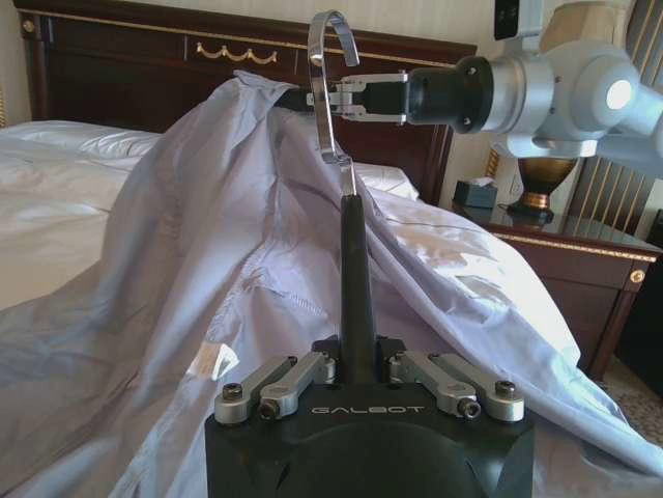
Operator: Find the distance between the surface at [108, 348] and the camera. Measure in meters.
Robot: 0.330 m
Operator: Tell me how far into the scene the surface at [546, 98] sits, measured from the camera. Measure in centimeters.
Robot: 36.0 cm
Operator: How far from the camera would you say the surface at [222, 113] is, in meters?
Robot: 0.311 m
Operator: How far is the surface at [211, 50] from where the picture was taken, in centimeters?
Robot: 173.2 cm
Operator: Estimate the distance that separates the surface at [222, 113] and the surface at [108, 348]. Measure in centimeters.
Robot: 20.9 cm
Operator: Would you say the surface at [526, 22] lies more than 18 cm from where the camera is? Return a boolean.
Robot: true
